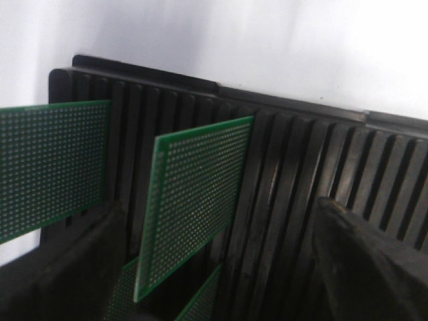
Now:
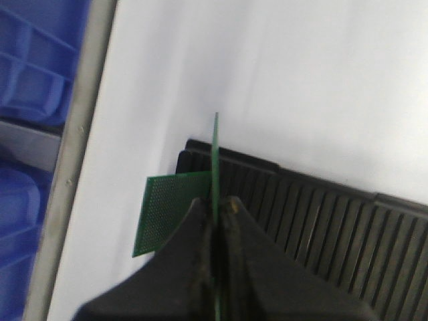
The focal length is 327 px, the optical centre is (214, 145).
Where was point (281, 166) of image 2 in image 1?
[223, 85]
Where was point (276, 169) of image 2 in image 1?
[215, 90]
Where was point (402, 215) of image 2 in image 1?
[414, 141]
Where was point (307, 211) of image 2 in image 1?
[266, 149]
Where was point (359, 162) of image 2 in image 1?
[341, 66]
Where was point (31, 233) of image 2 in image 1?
out of view
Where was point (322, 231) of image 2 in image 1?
[289, 178]
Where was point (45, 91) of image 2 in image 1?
out of view
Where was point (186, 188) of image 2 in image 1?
[55, 129]
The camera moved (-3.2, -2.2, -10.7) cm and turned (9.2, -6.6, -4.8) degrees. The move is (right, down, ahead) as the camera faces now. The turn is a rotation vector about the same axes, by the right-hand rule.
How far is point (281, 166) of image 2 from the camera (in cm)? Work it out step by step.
In image 1: (223, 85)
Lens distortion: small
Corrected for the turn = (223, 85) rotated by (-9.2, 6.6, 4.8) degrees = (263, 140)
Disparity in y = 140 - 166 = -26 px
Pixels from centre = 140 - 145 = -5 px
Depth = (focal length · move down - pixels from centre · move ahead) / disparity = (327 · (-2.2) - (-5) · (-10.7)) / (-26) = (-719.4 - 53.5) / (-26) = -772.9 / (-26) = 29.7 cm
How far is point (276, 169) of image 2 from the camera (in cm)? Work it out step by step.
In image 1: (215, 90)
Lens distortion: small
Corrected for the turn = (215, 90) rotated by (-9.2, 6.6, 4.8) degrees = (255, 145)
Disparity in y = 145 - 169 = -24 px
Pixels from centre = 145 - 145 = 0 px
Depth = (focal length · move down - pixels from centre · move ahead) / disparity = (327 · (-2.2) - 0 · (-10.7)) / (-24) = (-719.4 - 0) / (-24) = -719.4 / (-24) = 30.0 cm
